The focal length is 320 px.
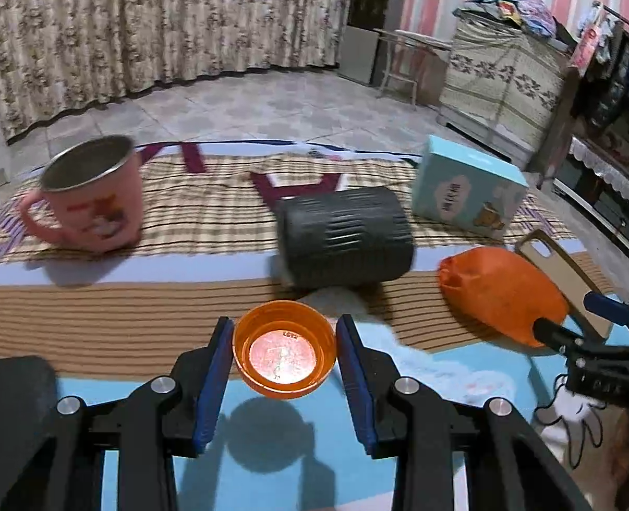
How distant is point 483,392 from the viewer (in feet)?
0.584

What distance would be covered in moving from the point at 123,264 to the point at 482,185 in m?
0.310

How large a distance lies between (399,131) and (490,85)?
2.382 ft

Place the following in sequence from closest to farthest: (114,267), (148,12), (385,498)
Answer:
(385,498) < (114,267) < (148,12)

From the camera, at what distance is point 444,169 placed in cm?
27.0

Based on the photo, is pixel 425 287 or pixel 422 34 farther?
pixel 422 34

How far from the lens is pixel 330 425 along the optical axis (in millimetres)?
154

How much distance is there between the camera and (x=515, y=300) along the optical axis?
8.19 inches

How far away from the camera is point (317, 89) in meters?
2.139

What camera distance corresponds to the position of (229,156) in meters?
0.325

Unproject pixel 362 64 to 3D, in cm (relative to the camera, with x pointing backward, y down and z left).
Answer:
(-239.8, -161.8, -44.8)

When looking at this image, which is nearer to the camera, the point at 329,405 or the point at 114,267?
the point at 329,405

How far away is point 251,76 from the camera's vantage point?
2.210 m

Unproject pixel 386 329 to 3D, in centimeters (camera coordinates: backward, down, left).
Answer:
(-20.4, 4.8, -4.8)

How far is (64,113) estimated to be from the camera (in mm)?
1497

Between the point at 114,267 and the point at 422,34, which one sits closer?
the point at 114,267

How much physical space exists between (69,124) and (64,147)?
0.367 metres

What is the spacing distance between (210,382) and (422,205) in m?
0.271

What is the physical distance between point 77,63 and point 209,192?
1.964m

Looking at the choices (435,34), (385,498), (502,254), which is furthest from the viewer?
(435,34)

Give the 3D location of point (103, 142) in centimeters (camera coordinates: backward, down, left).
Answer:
(-19.8, -8.7, 16.1)

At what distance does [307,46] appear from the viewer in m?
2.353

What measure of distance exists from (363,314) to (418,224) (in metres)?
0.128
